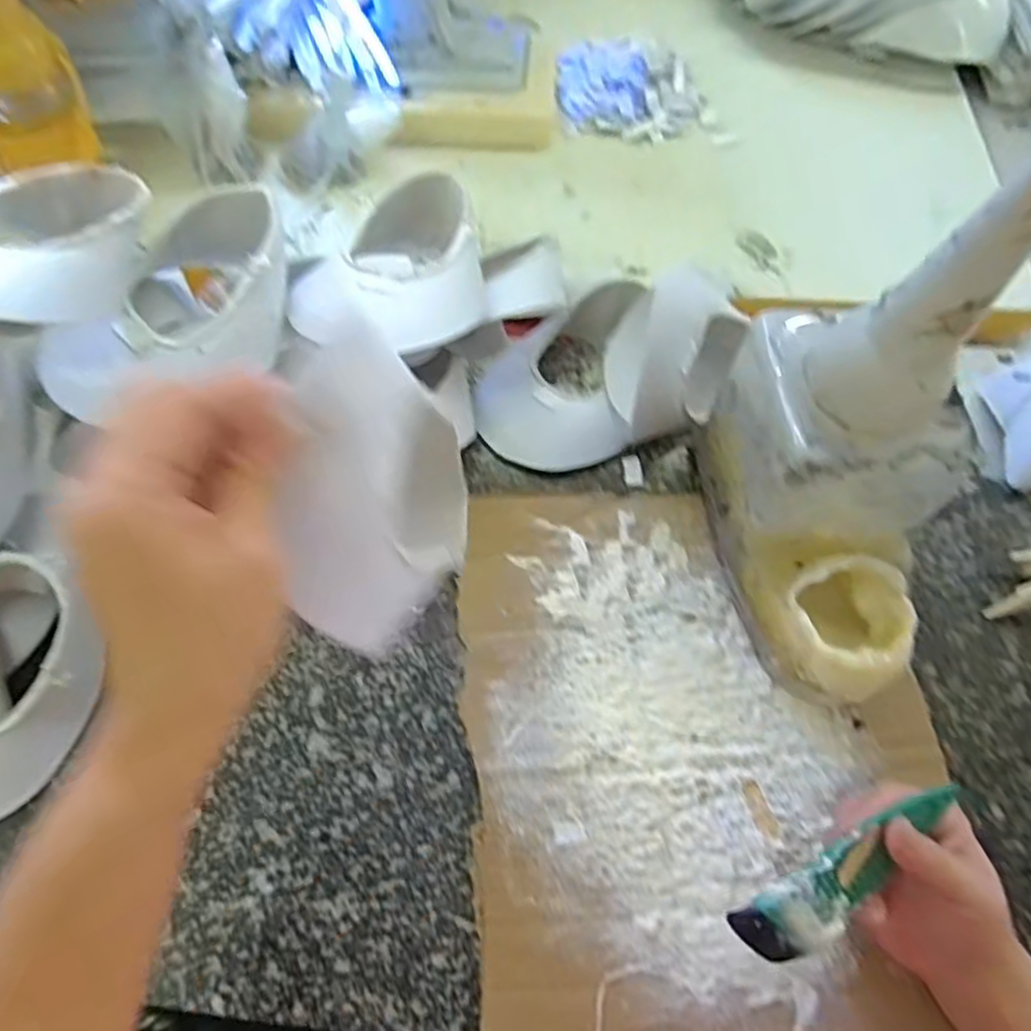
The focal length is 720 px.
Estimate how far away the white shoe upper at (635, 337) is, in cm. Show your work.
Opposite edges: (475, 420), (748, 318)
Physical size ≈ 20.7 cm
Size in the image = √((748 - 475)² + (420 - 318)²) = 291 px
Depth = focal length × physical size / size in the image = 720 × 20.7 / 291 = 51.2 cm
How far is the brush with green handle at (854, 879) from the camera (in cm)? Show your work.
Opposite edges: (739, 938), (959, 789)
Physical size ≈ 12.3 cm
Size in the image = √((959 - 739)² + (938 - 789)²) = 266 px
Depth = focal length × physical size / size in the image = 720 × 12.3 / 266 = 33.3 cm
